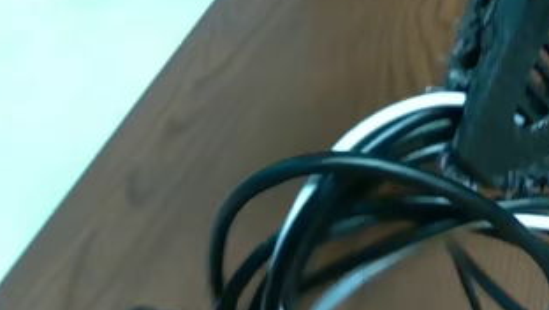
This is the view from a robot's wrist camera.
I wonder if point x=477, y=64 is further away from the camera than point x=468, y=250. Yes or no? no
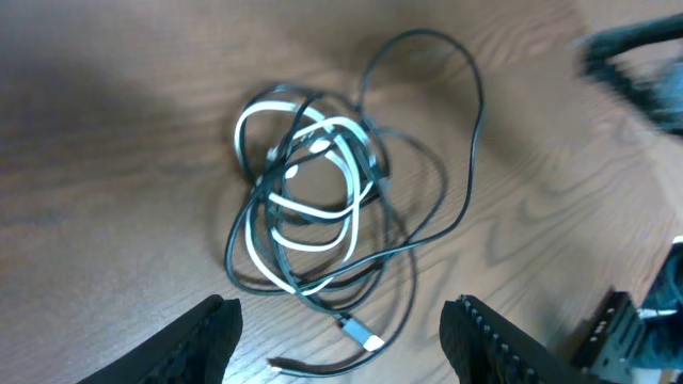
I wonder if point x=118, y=102 is further away from the camera than point x=437, y=101. Yes or no? no
